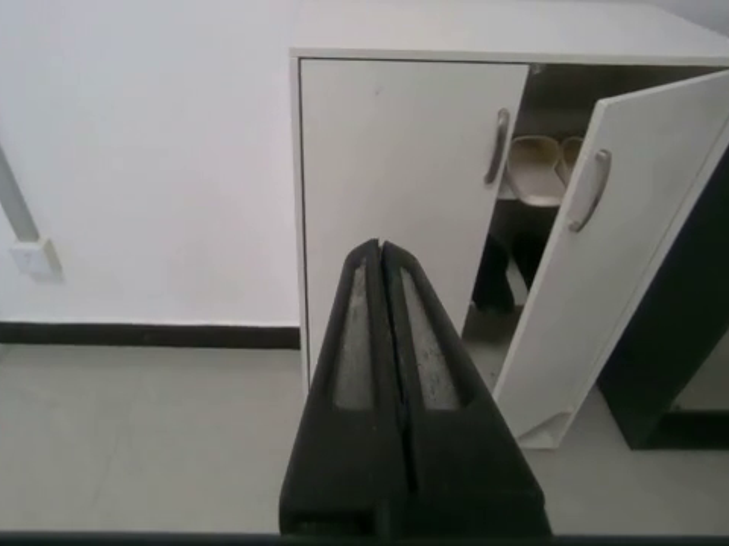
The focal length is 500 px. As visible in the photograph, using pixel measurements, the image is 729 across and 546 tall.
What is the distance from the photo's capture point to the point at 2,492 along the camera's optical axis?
0.844m

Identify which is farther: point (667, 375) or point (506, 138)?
point (667, 375)

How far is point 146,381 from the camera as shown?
101.9 centimetres

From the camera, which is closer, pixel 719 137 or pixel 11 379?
pixel 719 137

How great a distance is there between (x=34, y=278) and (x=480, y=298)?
2.813ft

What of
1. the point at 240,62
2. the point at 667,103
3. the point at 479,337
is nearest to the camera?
the point at 667,103

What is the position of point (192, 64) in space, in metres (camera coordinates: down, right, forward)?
(-0.311, -0.257, 0.735)

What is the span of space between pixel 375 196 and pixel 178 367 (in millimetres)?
686

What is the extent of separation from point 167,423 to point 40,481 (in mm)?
233

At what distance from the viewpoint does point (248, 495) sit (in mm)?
867

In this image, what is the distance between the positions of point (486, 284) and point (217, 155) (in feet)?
1.596

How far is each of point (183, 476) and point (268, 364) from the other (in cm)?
27.9

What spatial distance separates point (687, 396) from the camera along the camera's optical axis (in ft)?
2.889

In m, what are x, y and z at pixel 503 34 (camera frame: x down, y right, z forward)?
(-0.256, 0.148, 0.546)

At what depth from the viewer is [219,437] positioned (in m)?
0.942

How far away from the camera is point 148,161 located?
32.44 inches

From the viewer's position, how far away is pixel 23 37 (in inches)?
27.65

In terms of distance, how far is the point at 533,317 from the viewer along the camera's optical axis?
617mm

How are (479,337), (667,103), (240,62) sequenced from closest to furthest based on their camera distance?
(667,103) → (240,62) → (479,337)

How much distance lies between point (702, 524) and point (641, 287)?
0.508 metres

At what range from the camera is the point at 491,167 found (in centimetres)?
56.5

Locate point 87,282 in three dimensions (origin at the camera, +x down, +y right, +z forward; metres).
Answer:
(0.020, -0.559, 0.978)

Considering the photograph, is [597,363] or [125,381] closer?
[597,363]
